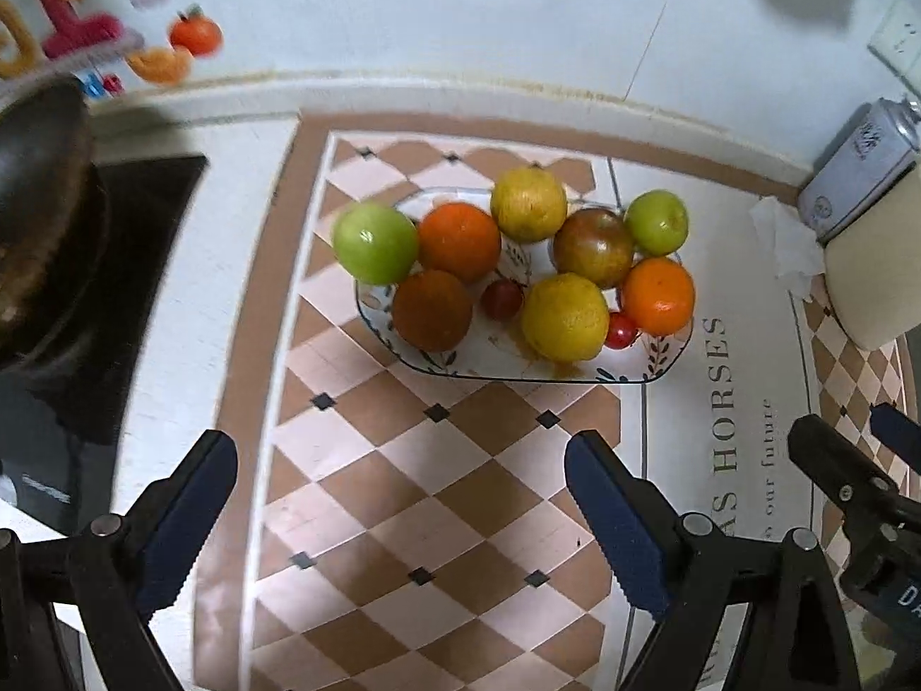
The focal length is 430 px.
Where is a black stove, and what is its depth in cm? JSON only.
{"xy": [43, 396], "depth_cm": 30.2}
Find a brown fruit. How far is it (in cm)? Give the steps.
Position in the image: (433, 309)
Edges: (394, 292), (468, 329)
Size in the image = √((468 - 394)² + (329 - 292)²) = 83 px
True size ≈ 5.4 cm
Distance = focal length × true size / size in the image = 430 × 5.4 / 83 = 28.0 cm
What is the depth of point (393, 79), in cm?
38.2
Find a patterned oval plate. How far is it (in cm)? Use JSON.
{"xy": [664, 364], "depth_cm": 27.8}
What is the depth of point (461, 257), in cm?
29.1
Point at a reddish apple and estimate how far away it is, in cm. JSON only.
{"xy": [594, 248], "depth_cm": 28.2}
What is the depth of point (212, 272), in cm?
35.0
